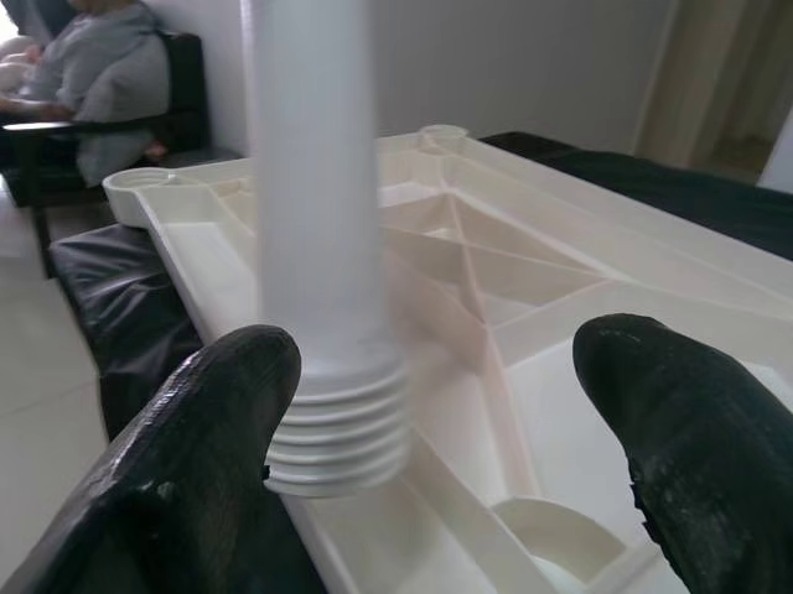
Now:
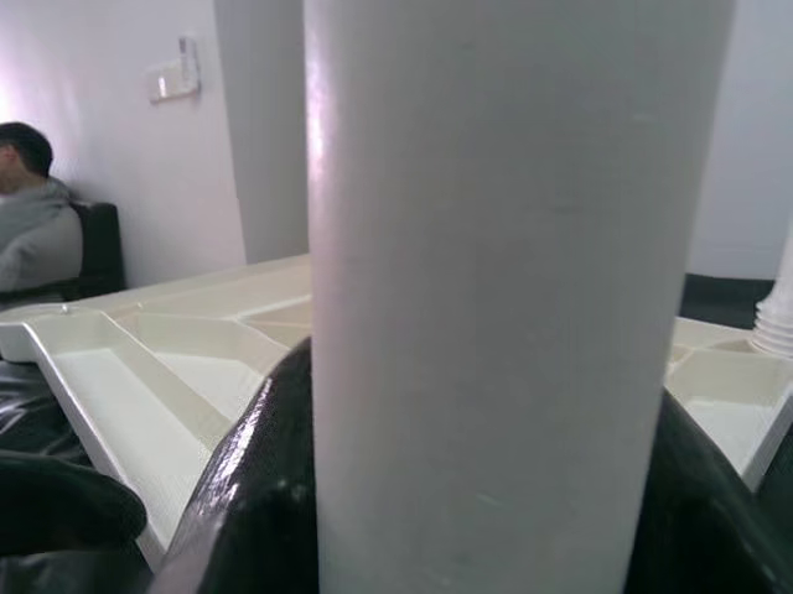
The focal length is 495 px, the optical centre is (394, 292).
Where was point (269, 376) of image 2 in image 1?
on the gripper
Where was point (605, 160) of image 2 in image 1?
out of view
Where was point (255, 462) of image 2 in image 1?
on the gripper
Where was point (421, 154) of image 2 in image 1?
out of view
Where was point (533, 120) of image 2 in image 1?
out of view
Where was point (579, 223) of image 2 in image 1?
out of view
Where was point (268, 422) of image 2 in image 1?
on the gripper
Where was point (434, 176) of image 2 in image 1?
out of view
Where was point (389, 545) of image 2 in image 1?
out of view
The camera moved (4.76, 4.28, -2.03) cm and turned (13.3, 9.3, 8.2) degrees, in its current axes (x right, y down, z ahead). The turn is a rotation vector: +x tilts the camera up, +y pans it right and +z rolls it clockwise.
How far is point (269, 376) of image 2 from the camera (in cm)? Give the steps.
Match in image 1: it moves with the camera, so can't triangulate
Depth ~ 7.4 cm
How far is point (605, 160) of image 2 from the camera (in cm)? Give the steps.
Match in image 1: out of view, so can't triangulate
Depth ~ 5.1 cm
